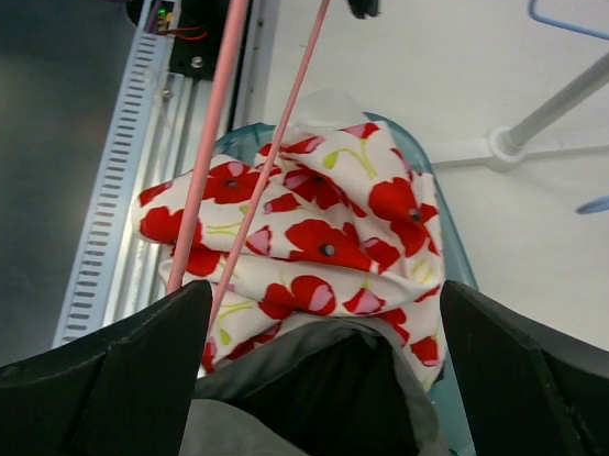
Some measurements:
Query: How much more must the gripper move forward for its fingers to be level with the teal basket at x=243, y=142 (metres)?
Result: 0.267 m
Query: How far laterally do the gripper fingers have to travel to be aligned with the teal basket (metres)?
Result: 0.083 m to the left
Query: Along the viewing direction, how far away is the red-flowered garment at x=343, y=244 (metres)?
Result: 0.284 m
Query: How far away from the fingertips is the cloth at x=245, y=447 (metres)?
Result: 0.211 m
Query: Would you say the red-flowered garment is left or right of the gripper?
Result: right
